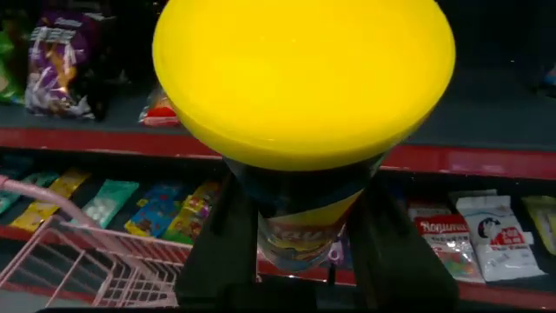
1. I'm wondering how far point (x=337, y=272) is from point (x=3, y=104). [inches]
about 37.1 in
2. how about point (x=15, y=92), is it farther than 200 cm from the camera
no
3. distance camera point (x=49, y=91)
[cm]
about 60.2 cm
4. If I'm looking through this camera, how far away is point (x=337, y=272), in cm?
about 73.0 cm
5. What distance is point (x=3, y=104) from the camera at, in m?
about 0.700 m
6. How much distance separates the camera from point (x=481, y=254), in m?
about 0.704 m
